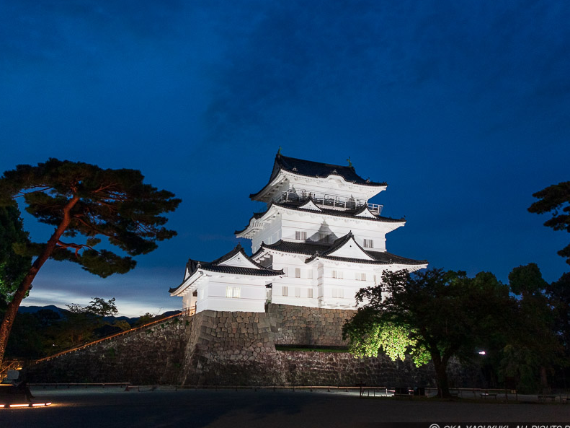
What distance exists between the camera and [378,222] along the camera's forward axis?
4119 centimetres

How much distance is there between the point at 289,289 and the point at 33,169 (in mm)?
21769

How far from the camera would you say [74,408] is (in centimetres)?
1526

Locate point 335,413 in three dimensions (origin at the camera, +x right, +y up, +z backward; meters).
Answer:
(1.50, -5.93, -14.11)

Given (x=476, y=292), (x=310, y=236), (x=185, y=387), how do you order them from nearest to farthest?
(x=476, y=292)
(x=185, y=387)
(x=310, y=236)

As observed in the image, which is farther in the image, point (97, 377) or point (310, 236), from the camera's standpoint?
point (310, 236)

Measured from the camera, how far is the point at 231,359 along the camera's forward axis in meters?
30.4

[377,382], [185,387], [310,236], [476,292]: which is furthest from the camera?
[310,236]

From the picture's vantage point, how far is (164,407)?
1552 centimetres

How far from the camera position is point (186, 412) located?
45.8ft

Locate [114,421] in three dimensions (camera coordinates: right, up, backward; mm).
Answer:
(-4245, -5145, -11795)

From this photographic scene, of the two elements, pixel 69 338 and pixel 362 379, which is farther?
pixel 69 338

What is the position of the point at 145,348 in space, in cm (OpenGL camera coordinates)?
(-929, -896, -3152)

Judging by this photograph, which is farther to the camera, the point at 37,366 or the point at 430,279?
the point at 37,366

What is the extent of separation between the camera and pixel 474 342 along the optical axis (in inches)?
853

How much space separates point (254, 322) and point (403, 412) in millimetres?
18040

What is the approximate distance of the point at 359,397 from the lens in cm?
2222

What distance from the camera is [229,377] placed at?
2967 centimetres

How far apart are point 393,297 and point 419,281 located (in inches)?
60.2

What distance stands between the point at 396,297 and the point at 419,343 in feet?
7.89

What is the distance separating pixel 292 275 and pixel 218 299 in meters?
6.85

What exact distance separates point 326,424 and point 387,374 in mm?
23725

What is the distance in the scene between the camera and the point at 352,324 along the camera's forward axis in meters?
24.9
